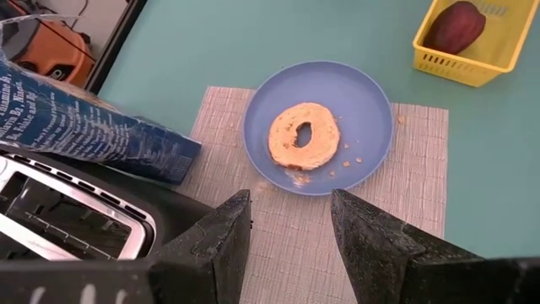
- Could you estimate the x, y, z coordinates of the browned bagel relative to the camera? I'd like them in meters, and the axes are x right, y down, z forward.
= (0.044, 0.003, 0.350)
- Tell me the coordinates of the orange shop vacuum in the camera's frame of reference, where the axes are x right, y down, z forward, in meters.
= (-1.122, -0.535, 1.331)
